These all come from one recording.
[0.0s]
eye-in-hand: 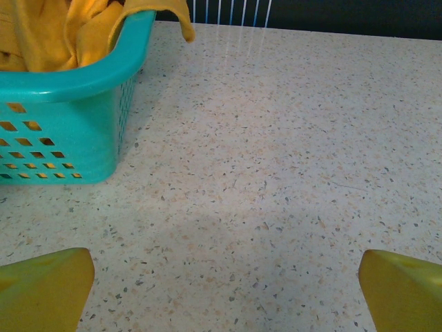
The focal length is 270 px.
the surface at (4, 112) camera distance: 111 millimetres
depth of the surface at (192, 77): 291 millimetres
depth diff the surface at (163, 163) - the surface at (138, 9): 74 millimetres
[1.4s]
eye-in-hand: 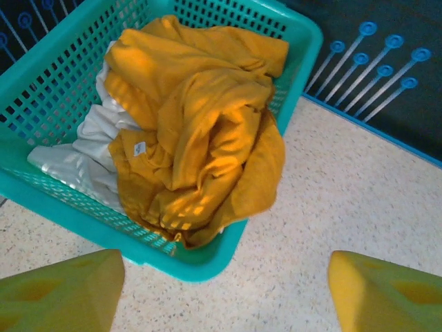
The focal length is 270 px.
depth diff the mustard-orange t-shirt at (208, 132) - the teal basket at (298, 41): -95 millimetres
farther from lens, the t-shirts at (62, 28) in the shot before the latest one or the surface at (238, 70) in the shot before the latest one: the surface at (238, 70) in the shot before the latest one
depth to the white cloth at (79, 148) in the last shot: 314 millimetres
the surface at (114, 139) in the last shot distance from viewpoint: 318 millimetres
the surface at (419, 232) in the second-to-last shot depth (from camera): 189 millimetres
